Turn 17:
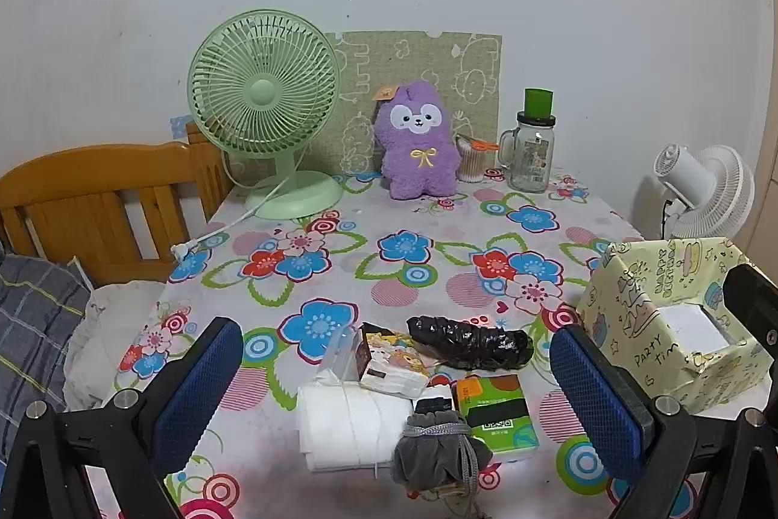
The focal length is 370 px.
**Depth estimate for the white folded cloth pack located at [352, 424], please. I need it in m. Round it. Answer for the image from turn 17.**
0.22 m

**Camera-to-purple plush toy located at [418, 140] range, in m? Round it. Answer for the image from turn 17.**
0.62 m

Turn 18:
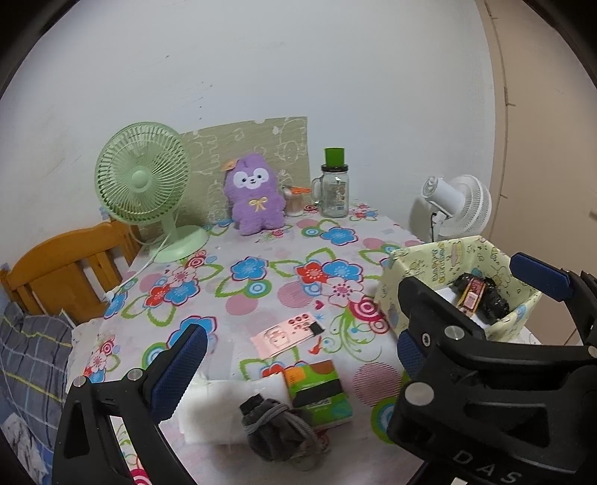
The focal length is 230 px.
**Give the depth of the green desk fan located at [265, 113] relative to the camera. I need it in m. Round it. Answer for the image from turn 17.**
0.46 m

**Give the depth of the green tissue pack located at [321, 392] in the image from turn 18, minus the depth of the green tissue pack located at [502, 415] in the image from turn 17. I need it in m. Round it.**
-0.04 m

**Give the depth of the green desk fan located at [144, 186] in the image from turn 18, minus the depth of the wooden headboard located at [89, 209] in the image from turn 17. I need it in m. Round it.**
-0.32 m

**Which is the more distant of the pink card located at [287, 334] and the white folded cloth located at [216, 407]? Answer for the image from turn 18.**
the pink card

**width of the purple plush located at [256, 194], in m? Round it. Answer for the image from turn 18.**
0.13 m

